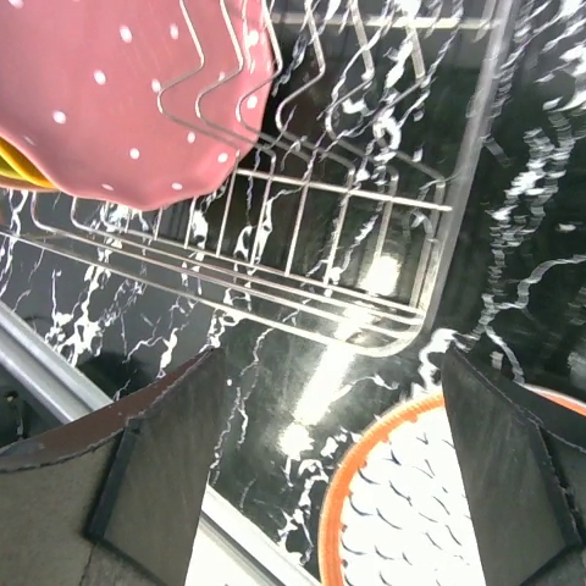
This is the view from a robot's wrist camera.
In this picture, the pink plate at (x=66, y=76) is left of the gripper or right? For the pink plate at (x=66, y=76), it's left.
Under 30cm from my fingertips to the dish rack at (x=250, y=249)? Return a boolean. True
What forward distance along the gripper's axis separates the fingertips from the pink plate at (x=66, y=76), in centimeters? That'd be 17.1cm.
